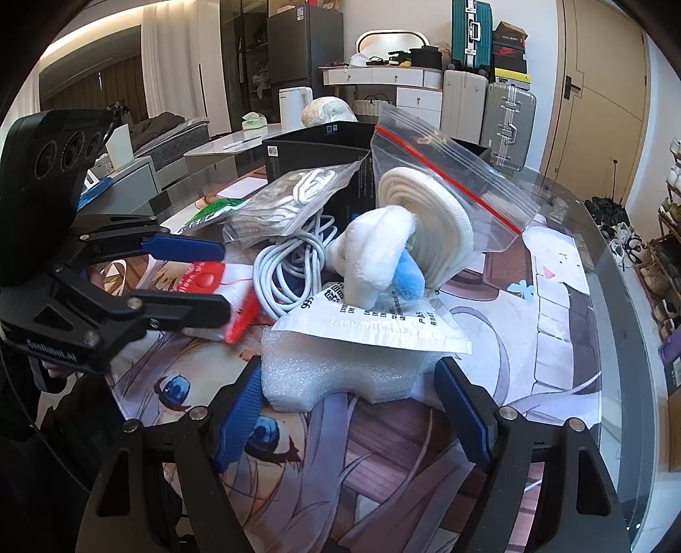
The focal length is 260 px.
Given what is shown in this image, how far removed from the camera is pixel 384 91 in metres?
1.662

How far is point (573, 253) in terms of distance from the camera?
0.678 ft

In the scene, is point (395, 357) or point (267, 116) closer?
point (395, 357)

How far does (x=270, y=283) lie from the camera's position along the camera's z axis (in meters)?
0.129

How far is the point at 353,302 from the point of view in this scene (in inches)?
3.92

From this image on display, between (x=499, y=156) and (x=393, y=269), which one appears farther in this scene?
(x=499, y=156)

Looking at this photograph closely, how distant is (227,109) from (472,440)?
11.355 ft

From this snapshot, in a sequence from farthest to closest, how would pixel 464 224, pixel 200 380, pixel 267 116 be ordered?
pixel 267 116 > pixel 200 380 > pixel 464 224

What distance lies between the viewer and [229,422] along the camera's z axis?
0.227 feet

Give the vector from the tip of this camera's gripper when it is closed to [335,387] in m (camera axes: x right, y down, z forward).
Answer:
(-0.009, 0.005, -0.019)

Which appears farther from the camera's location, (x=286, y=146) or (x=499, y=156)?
(x=499, y=156)

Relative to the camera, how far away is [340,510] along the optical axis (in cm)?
7.9

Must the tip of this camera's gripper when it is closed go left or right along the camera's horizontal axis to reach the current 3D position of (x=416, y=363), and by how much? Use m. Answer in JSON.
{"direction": "right", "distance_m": 0.025}

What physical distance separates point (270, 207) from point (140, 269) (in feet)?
0.541

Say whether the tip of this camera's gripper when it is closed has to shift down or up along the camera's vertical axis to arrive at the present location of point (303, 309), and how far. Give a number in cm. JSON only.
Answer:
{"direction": "up", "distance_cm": 3.1}

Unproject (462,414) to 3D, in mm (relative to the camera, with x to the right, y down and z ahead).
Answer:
(39, 43, 80)

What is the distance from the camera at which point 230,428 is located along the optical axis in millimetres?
68

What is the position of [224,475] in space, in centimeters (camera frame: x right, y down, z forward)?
(-5.7, 8.1, 8.5)

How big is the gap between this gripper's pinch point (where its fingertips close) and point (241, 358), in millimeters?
63

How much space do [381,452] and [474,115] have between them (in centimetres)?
196.7

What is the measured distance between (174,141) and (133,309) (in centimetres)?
197.0

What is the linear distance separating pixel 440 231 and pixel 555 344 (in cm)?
11.6

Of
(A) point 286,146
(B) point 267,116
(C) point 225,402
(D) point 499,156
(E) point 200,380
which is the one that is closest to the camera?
(C) point 225,402

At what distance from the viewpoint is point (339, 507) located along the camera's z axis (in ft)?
0.263

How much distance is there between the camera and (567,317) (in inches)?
5.80

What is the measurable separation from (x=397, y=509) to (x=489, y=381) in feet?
0.261

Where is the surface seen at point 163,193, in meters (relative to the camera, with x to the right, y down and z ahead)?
(-0.333, -0.178, 0.343)
